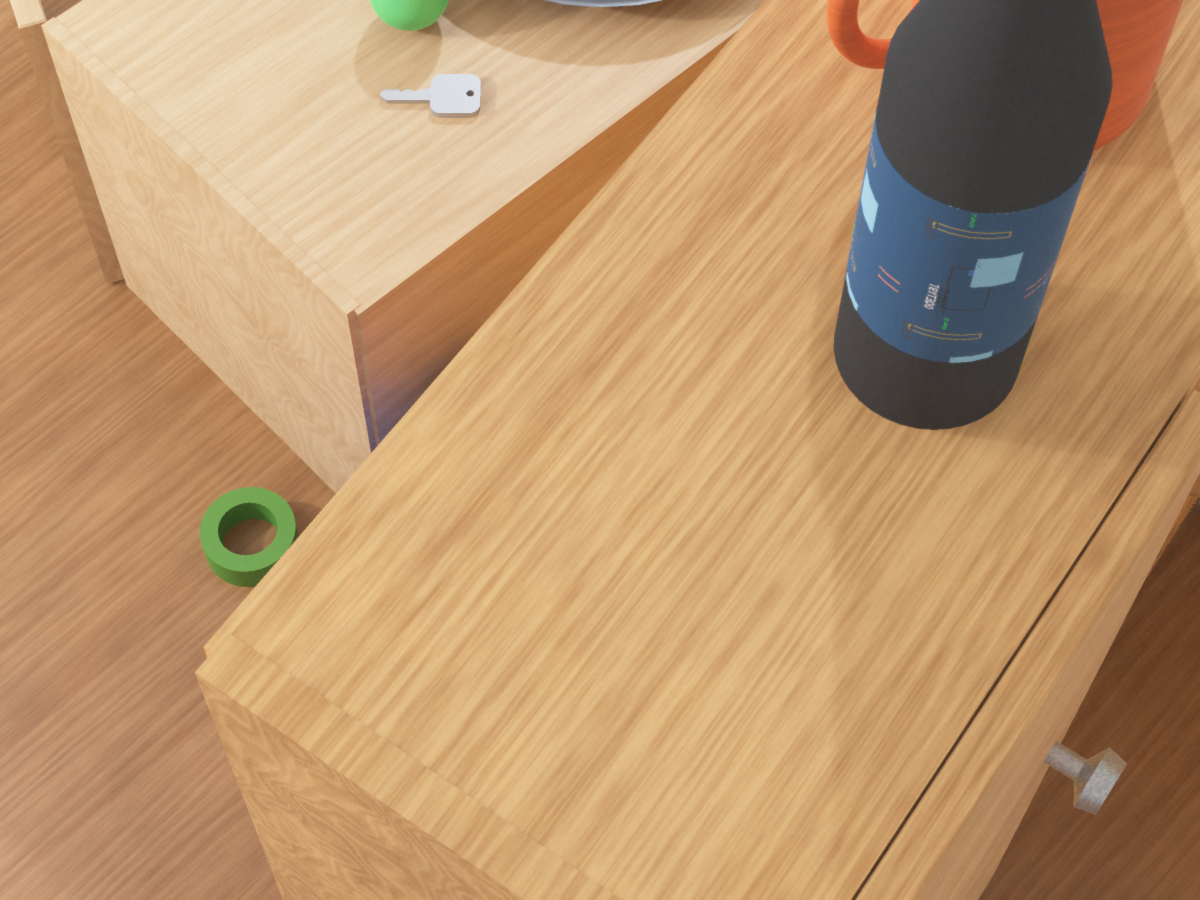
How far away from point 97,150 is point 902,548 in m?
0.615

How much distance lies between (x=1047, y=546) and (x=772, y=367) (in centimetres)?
10.4

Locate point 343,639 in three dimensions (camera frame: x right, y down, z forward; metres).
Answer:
(-0.076, 0.056, 0.637)

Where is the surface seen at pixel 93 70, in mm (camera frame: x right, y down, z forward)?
(-246, -184, 1043)

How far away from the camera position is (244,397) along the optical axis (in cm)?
120.9

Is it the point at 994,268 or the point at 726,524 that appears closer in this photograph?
the point at 994,268

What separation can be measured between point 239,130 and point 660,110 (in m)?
0.205

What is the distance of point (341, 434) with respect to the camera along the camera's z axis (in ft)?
3.624

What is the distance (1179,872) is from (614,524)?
548mm

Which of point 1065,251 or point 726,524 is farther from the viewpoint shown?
point 1065,251

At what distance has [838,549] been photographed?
653mm

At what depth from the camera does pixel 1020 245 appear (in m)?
0.590

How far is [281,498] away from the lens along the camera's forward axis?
1164mm

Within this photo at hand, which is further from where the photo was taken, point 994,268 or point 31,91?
point 31,91

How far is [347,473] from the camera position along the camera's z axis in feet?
3.750

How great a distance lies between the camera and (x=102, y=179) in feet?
3.770

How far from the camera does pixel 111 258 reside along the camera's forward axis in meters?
1.233
